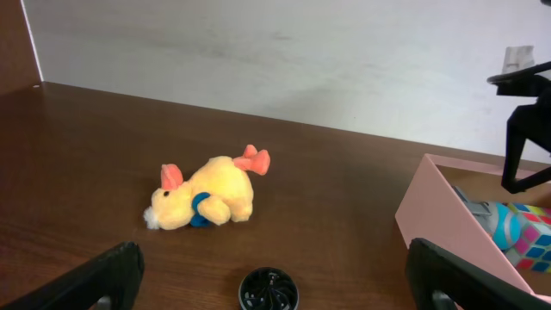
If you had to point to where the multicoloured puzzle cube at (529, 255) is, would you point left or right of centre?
right
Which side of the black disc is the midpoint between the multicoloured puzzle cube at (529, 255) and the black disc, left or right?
right
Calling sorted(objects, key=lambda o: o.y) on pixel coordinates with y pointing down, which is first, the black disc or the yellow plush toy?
the yellow plush toy
